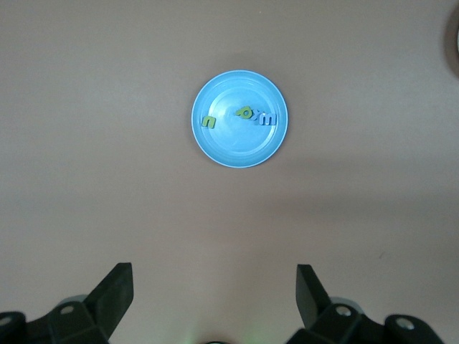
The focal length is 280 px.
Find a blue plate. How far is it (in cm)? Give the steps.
Pixel: (238, 141)
Edge pixels: (239, 70), (239, 167)
Size in the image = 167 - 70 = 97 px
Physical size ≈ 19.9 cm
Distance = focal length × physical size / size in the image = 280 × 19.9 / 97 = 57.4 cm
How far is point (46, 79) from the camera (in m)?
0.60
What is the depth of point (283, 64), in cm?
57.8
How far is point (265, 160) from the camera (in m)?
0.61
